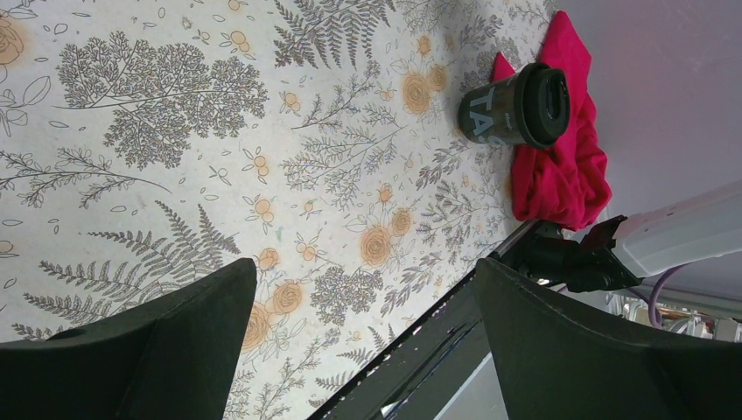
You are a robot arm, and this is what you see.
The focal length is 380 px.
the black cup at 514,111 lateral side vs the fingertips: Right.
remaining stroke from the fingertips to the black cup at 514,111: 24cm.
